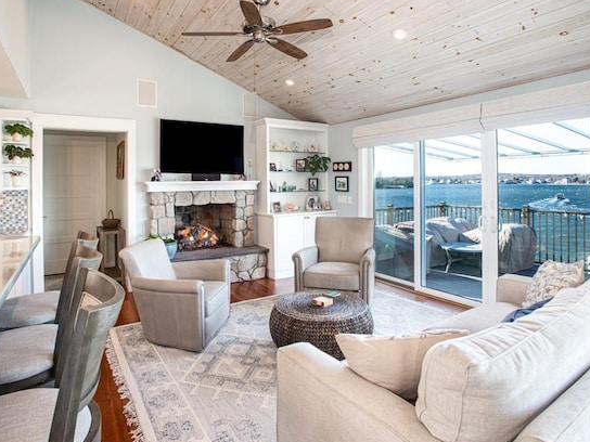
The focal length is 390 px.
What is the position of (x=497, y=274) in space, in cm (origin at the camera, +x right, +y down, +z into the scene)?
(220, 58, 431)

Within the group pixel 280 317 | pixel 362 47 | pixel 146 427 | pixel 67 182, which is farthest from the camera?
pixel 67 182

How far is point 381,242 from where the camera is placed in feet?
19.3

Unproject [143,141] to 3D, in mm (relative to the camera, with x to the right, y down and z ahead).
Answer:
(-2020, -1064, 5214)

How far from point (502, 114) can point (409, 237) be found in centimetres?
198

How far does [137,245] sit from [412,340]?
2811mm

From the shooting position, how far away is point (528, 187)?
4.08 m

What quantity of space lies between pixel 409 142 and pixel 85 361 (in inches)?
189

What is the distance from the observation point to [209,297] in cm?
334

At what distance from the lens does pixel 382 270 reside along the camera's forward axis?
5893mm

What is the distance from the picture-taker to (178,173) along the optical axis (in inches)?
215

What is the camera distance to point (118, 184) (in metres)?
5.89

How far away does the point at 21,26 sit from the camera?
3655 mm

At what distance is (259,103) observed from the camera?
6135 millimetres

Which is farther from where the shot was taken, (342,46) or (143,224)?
(143,224)

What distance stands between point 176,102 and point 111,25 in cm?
118

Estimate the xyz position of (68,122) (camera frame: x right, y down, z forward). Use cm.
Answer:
(-270, -117, 465)

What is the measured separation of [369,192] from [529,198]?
2.27 m

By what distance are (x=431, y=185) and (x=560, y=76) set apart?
1.79 metres

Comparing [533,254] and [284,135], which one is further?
[284,135]

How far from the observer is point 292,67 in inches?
194

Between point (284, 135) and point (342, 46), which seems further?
point (284, 135)

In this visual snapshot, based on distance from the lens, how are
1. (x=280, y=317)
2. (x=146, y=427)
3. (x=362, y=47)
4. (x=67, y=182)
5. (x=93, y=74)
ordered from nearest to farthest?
(x=146, y=427) < (x=280, y=317) < (x=362, y=47) < (x=93, y=74) < (x=67, y=182)
